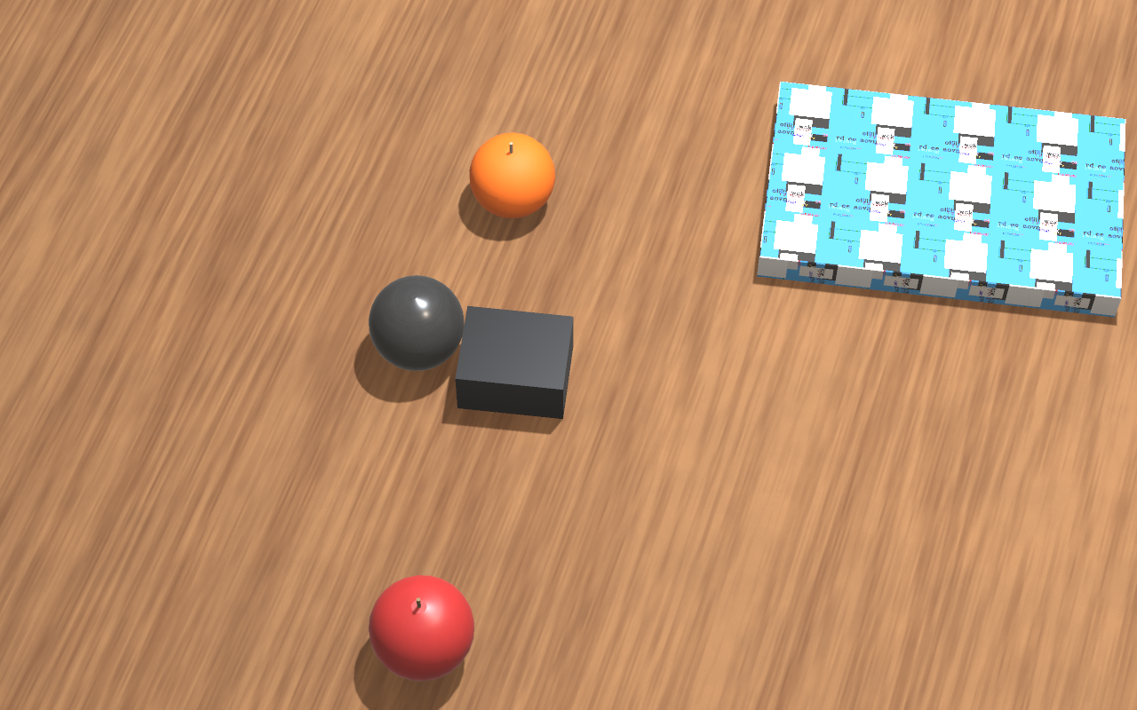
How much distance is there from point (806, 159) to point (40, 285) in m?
0.56

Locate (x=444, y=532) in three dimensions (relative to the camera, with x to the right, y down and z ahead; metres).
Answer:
(-0.084, 0.120, 1.676)

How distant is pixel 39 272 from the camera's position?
1.79 m

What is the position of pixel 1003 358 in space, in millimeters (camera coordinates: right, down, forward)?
(307, 3, 1749)

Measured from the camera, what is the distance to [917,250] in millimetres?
1767

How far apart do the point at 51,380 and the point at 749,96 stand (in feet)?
1.84

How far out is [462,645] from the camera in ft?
5.20

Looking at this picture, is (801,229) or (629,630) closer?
(629,630)

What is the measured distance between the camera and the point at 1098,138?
1.82m

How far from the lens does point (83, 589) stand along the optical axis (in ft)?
5.42

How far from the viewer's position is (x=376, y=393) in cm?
173.4

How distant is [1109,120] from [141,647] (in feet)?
2.62

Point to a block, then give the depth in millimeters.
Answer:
[514,362], 1701 millimeters

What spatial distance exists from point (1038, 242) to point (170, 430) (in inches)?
24.77

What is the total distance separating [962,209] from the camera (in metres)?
1.79

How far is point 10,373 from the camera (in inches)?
68.64

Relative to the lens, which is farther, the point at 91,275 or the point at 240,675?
the point at 91,275

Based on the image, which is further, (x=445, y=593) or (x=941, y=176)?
(x=941, y=176)
